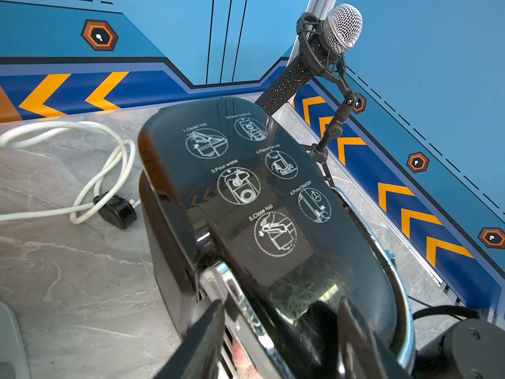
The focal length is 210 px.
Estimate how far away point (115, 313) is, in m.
0.250
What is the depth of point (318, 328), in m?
0.090
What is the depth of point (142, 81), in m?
0.427
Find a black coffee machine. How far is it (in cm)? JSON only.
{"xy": [283, 292], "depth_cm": 9.4}
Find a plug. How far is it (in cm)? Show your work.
Location: (117, 212)
Opposite edges: (109, 222), (129, 202)
Apparent size = sqrt((129 - 109)^2 + (222 - 202)^2) = 28 px
Actual size ≈ 3.8 cm
Depth = focal length * actual size / apparent size = 210 * 3.8 / 28 = 28.5 cm
